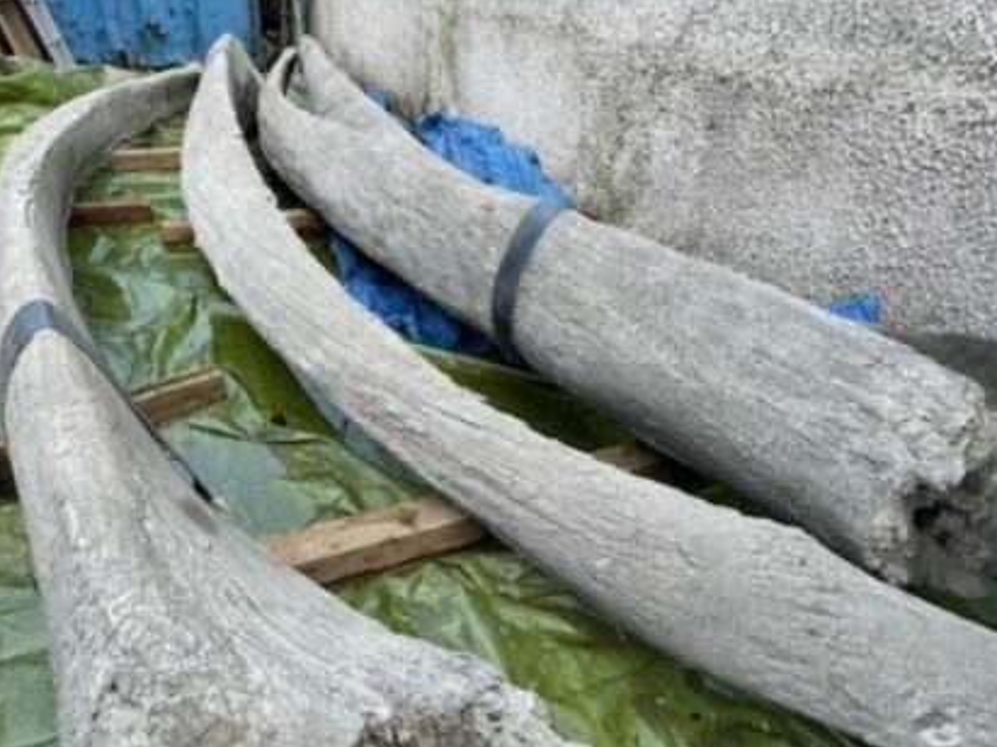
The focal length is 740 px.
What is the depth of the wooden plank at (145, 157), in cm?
351.8
